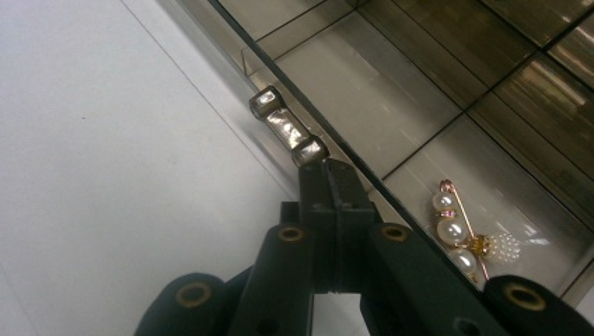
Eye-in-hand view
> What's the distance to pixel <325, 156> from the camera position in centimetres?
9.8 cm
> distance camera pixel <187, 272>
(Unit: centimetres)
10.7 cm
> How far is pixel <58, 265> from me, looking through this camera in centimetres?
10.5 cm
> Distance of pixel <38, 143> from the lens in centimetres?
11.9 cm
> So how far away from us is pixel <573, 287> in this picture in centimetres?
11.4 cm
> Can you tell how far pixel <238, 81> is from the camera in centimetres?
13.5 cm
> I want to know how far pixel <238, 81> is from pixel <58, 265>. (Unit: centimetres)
9.7 cm
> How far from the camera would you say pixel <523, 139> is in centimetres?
13.1 cm
